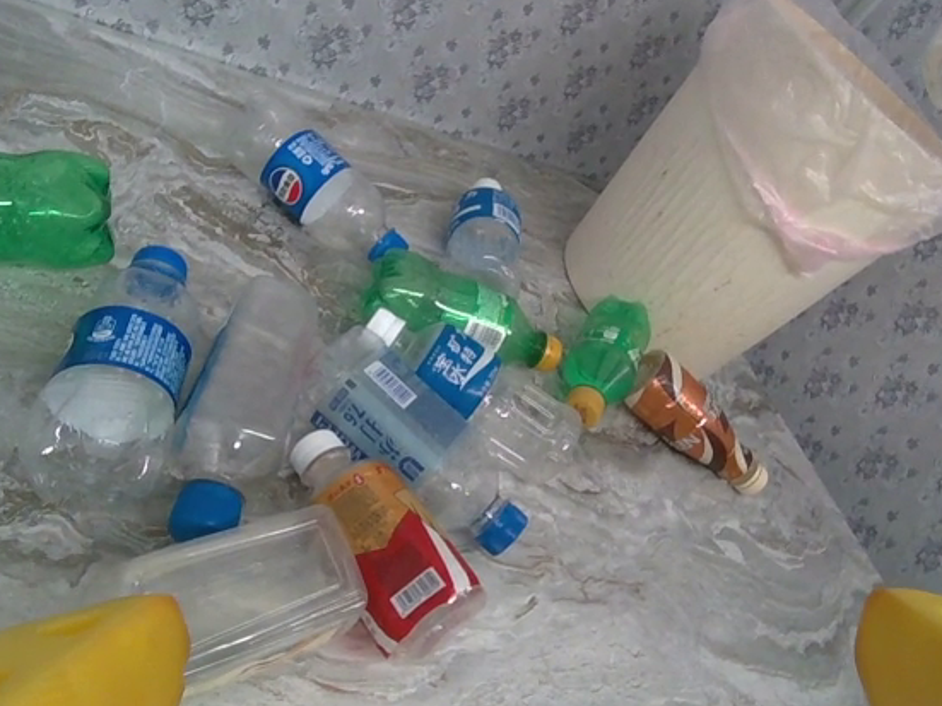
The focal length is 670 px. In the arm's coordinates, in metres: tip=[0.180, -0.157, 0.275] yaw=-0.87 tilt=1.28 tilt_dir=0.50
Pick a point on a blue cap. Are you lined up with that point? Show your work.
Blue cap: pixel (206, 506)
Where the gripper would land if it went straight down: below the picture
Gap right in the picture ≈ -0.027 m
Gap up in the picture ≈ 0.133 m
Picture right, in the arm's axes = (cos(yaw), sin(yaw)) = (cos(-0.87), sin(-0.87)) = (0.645, -0.764)
Picture up, in the arm's axes = (-sin(yaw), cos(yaw)) = (0.764, 0.645)
Move = gap right × picture right + gap up × picture up = -0.027 × (0.645, -0.764) + 0.133 × (0.764, 0.645) = (0.084, 0.106) m
Target = tip + move = (0.180, -0.157) + (0.084, 0.106) = (0.264, -0.051) m
Distance to move = √(0.084² + 0.106²) = 0.135 m
Lined up (within 0.02 m)? 0.135 ≥ 0.02, so no
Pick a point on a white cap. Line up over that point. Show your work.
White cap: pixel (320, 441)
Where the gripper would land if it went straight down: below the picture
Gap right in the picture ≈ 0.019 m
Gap up in the picture ≈ 0.198 m
Picture right, in the arm's axes = (cos(yaw), sin(yaw)) = (cos(-0.87), sin(-0.87)) = (0.645, -0.764)
Picture up, in the arm's axes = (-sin(yaw), cos(yaw)) = (0.764, 0.645)
Move = gap right × picture right + gap up × picture up = 0.019 × (0.645, -0.764) + 0.198 × (0.764, 0.645) = (0.164, 0.113) m
Target = tip + move = (0.180, -0.157) + (0.164, 0.113) = (0.344, -0.044) m
Distance to move = √(0.164² + 0.113²) = 0.199 m
Lined up before moving (within 0.02 m)? 0.199 ≥ 0.02, so no
